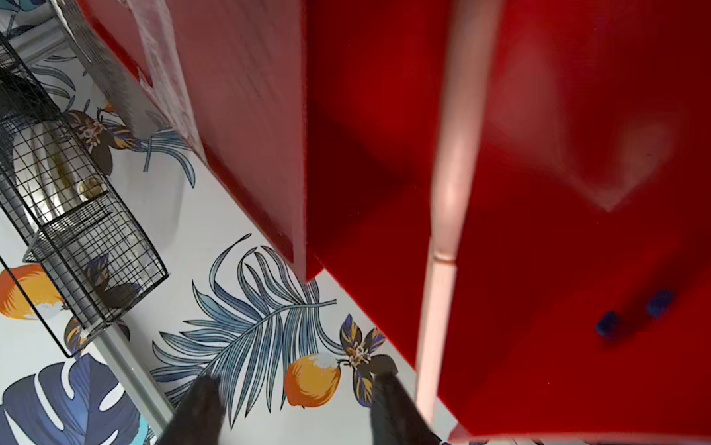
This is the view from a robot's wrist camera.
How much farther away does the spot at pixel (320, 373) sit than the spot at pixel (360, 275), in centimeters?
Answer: About 49.5 centimetres.
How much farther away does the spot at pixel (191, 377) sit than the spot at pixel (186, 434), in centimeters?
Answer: About 55.8 centimetres.
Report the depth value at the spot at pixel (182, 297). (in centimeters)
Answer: About 64.0 centimetres.
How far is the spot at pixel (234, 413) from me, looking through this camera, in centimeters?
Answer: About 65.2 centimetres.
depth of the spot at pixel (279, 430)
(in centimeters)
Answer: About 67.3 centimetres.
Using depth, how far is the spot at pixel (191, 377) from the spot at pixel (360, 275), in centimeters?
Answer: About 52.0 centimetres.
